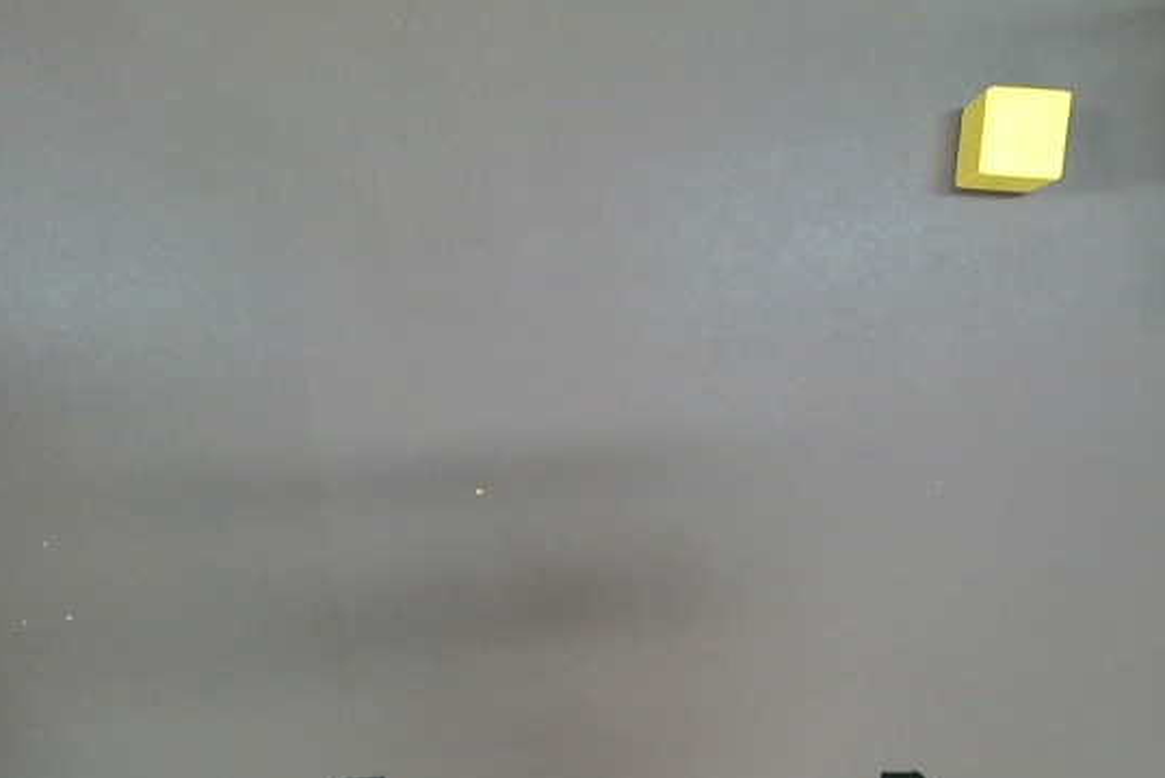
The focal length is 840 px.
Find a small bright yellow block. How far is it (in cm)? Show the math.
Location: (1014, 135)
Edge pixels: (1008, 192), (1017, 86)
Apparent size = √((1017 - 1008)² + (192 - 86)²) = 106 px
Physical size ≈ 5.9 cm
Distance = focal length · physical size / apparent size = 840 · 5.9 / 106 = 46.8 cm
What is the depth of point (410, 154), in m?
0.533
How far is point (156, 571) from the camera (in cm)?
58.3
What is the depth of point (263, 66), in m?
0.526
